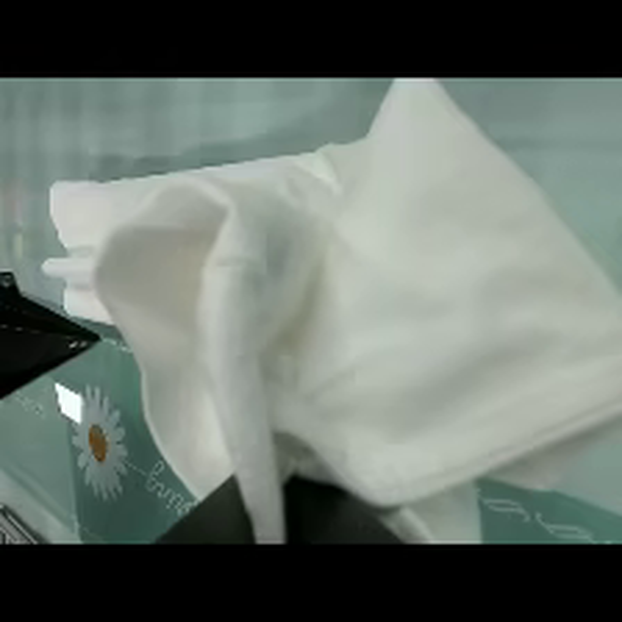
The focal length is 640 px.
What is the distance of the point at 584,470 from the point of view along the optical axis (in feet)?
0.986

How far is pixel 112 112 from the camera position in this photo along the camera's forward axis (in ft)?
1.846

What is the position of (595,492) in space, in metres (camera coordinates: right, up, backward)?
(0.152, -0.069, -0.298)

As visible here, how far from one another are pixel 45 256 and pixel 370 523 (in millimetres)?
634

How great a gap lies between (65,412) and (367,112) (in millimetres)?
501

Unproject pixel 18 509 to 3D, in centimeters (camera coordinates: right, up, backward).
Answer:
(-33.8, -21.9, -85.5)

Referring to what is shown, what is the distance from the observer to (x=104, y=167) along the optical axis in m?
0.585

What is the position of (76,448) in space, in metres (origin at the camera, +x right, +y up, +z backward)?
(-0.215, -0.114, -0.708)

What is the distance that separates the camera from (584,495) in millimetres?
302

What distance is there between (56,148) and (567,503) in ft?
1.856

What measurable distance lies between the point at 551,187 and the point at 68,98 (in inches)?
19.15

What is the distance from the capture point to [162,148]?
515mm

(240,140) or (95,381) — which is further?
(95,381)

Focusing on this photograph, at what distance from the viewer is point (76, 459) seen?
71.2 centimetres

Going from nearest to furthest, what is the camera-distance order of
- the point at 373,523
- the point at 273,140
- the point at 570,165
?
the point at 373,523
the point at 570,165
the point at 273,140

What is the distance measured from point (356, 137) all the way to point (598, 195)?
0.142 m

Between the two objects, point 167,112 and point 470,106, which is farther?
point 167,112

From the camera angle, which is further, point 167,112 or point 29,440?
point 29,440

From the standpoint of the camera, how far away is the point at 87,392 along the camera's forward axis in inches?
26.46

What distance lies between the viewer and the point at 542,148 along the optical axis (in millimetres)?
294

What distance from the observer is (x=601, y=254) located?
0.923 ft

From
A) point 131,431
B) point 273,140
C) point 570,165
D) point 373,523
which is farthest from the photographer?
point 131,431

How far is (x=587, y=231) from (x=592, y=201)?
1.3cm
